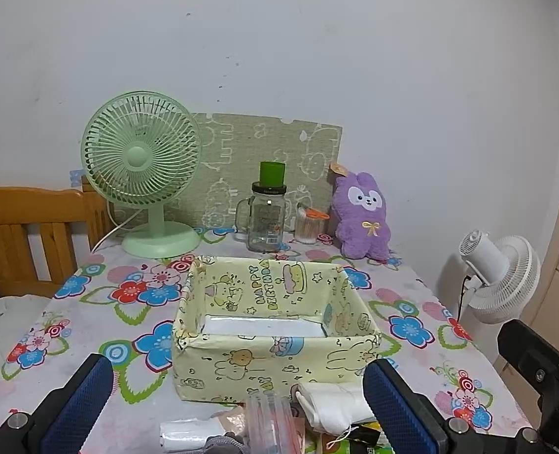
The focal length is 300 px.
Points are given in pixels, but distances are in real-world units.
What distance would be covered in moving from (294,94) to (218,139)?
0.693 feet

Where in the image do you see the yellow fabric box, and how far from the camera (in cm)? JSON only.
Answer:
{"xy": [274, 360], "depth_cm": 25.5}

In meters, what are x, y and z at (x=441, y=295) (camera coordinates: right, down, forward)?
(0.587, 0.220, 0.957)

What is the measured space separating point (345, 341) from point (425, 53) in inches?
31.84

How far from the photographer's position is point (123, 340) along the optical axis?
33.6 centimetres

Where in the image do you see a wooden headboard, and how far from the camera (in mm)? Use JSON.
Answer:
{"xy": [3, 231], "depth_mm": 615}

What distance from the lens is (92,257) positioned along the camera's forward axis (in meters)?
0.536

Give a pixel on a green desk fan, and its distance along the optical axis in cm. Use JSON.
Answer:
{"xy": [143, 172], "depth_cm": 47.1}

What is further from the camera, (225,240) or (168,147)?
(225,240)

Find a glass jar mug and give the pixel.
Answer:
(267, 222)

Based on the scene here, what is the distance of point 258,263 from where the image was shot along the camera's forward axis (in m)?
0.385

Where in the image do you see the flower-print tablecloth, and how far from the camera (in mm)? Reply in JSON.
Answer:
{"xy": [407, 300], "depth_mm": 526}

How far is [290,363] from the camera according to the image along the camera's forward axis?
0.849ft

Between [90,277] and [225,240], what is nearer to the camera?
[90,277]

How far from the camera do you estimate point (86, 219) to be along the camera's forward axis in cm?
65.1

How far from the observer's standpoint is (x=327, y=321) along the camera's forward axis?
39.5 centimetres

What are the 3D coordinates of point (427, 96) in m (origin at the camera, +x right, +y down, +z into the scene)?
(0.419, -0.371, 0.720)

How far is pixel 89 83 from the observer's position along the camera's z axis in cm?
57.9

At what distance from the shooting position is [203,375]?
247 mm

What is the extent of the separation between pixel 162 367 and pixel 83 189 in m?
0.542

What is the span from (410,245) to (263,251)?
48.7 cm

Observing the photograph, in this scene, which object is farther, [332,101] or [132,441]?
[332,101]

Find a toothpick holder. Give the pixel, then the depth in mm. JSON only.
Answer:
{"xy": [306, 224], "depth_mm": 707}
